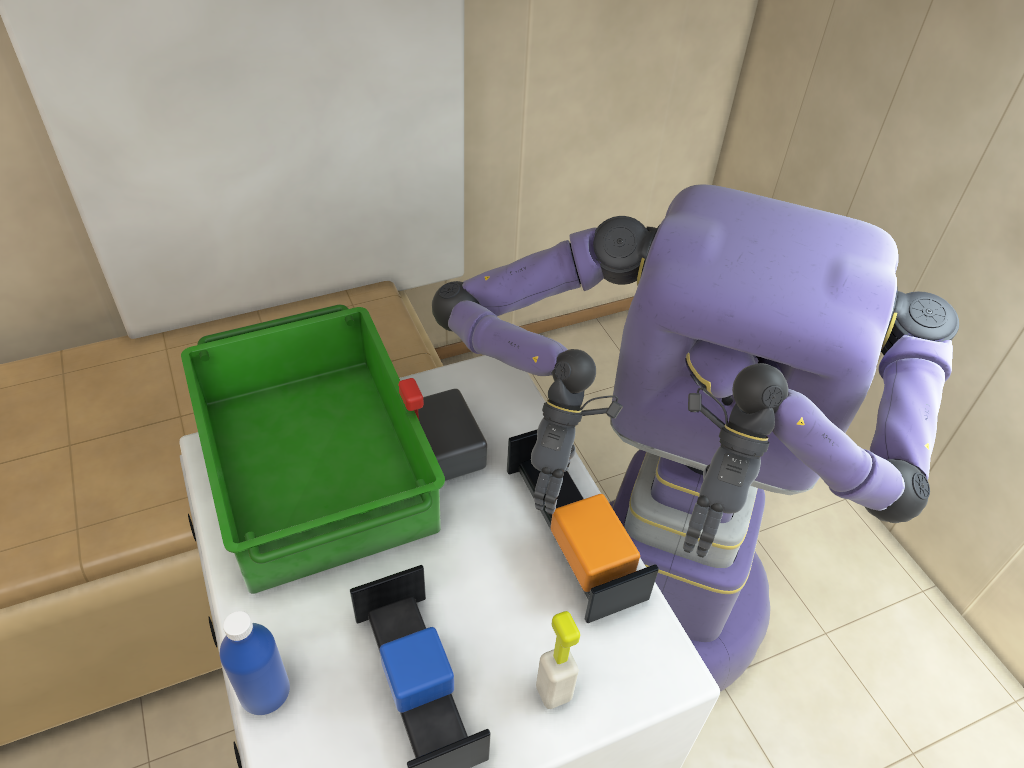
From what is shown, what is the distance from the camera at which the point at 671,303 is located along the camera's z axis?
134.8cm

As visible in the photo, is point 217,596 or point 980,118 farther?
point 980,118

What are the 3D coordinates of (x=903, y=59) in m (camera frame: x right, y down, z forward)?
(0.967, -0.801, 2.060)

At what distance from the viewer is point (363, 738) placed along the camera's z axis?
1.237 metres

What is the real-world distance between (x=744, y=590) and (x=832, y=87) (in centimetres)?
138.9

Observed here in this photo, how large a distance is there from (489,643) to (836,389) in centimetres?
68.9

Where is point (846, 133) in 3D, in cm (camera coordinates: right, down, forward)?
(92.1, -69.0, 229.7)

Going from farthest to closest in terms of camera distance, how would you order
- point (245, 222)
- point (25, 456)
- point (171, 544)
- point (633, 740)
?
1. point (245, 222)
2. point (25, 456)
3. point (171, 544)
4. point (633, 740)

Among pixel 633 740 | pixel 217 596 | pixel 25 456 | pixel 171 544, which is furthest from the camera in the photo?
pixel 25 456

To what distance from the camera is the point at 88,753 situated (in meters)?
2.015

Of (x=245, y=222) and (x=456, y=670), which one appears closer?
(x=456, y=670)

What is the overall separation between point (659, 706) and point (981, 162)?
147.8 centimetres

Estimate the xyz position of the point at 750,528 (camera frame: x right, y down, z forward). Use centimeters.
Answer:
(56.5, 34.2, 197.5)

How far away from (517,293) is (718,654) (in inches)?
44.28

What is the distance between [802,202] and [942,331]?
51.87 inches

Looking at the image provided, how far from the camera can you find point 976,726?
2153 mm

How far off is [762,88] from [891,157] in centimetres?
55.1

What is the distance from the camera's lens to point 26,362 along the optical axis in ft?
6.985

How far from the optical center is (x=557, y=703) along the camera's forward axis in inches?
49.75

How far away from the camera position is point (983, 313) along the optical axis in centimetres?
203.8

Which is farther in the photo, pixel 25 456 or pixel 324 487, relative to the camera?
pixel 25 456

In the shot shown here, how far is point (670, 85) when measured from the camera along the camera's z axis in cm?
256.7

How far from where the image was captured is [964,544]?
7.517 ft
